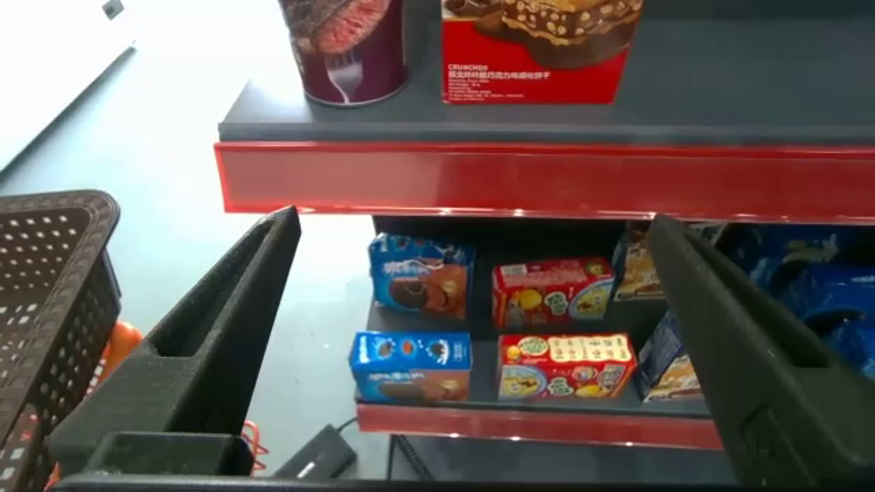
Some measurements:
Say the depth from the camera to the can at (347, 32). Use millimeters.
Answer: 228 millimeters
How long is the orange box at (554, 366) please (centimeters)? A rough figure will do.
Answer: 15 centimeters
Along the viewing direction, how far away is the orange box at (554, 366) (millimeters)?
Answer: 496 millimeters
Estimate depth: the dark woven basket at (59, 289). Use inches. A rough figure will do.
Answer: 10 inches
